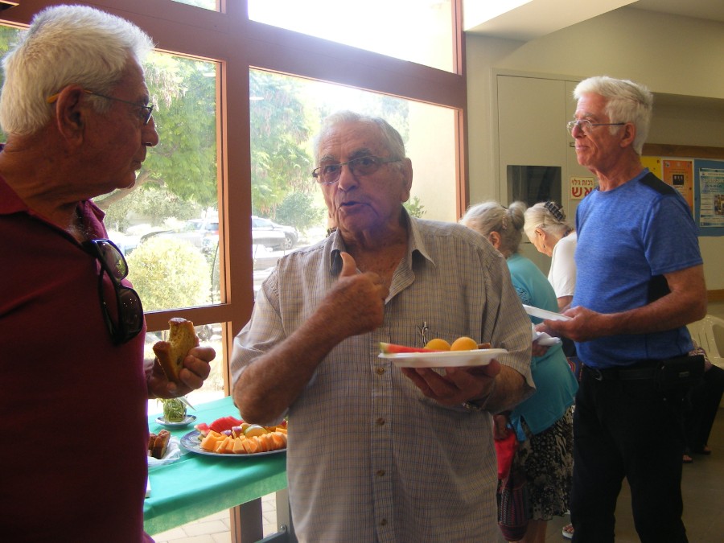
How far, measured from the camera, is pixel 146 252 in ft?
9.90

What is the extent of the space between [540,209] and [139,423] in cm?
327

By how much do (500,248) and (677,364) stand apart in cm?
96

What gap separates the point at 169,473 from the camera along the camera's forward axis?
1.85m

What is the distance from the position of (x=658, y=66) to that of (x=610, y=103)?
4.07 metres

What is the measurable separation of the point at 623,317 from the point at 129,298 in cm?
158

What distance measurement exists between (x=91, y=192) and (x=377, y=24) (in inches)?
134

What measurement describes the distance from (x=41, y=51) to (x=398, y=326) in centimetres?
91

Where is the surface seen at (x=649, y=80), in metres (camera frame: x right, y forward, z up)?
(2.70, 5.62, 1.80)

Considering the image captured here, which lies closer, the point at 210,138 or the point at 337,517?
the point at 337,517

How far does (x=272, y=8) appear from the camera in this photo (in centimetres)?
347

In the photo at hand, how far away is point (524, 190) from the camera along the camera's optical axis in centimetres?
502

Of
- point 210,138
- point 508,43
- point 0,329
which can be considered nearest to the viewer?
point 0,329

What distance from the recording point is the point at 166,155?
10.1 feet

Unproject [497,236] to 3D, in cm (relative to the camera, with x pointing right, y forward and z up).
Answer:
(63, 278, 16)

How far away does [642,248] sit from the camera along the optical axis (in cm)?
208

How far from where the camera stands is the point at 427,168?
4684mm

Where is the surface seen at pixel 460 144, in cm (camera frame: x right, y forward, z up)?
(78, 473, 101)

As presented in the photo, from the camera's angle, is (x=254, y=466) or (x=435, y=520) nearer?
(x=435, y=520)

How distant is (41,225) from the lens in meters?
1.06

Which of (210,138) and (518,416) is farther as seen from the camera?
(210,138)

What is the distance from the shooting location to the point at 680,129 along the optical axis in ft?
20.9

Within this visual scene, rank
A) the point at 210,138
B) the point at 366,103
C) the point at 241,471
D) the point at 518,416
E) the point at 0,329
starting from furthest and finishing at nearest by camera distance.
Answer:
the point at 366,103
the point at 210,138
the point at 518,416
the point at 241,471
the point at 0,329
